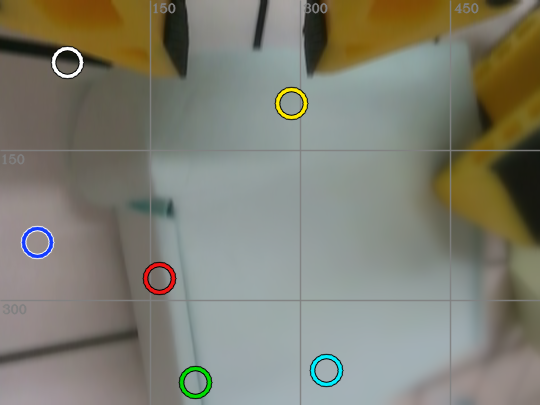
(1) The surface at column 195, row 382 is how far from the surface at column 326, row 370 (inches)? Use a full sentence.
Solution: The surface at column 326, row 370 and the surface at column 195, row 382 are 2.1 in apart.
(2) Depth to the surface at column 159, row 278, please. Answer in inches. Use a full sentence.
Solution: The distance from the camera to the surface at column 159, row 278 is 4.9 in.
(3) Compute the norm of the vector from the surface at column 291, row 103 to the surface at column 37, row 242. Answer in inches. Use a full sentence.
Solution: Between the surface at column 291, row 103 and the surface at column 37, row 242, the distance is 3.6 in.
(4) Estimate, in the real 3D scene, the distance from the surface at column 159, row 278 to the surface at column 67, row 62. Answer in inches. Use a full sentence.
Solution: The estimated distance from the surface at column 67, row 62 to the surface at column 159, row 278 is 2.7 in.
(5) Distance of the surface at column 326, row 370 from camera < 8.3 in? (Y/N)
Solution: Y
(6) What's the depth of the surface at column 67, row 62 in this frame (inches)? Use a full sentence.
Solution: The distance from the camera to the surface at column 67, row 62 is 5.0 in.
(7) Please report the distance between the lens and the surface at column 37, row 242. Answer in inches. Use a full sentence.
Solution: The distance from the camera to the surface at column 37, row 242 comes out to 5.5 in.
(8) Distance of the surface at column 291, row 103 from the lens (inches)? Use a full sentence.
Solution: The photo places the surface at column 291, row 103 at a depth of 5.6 in.
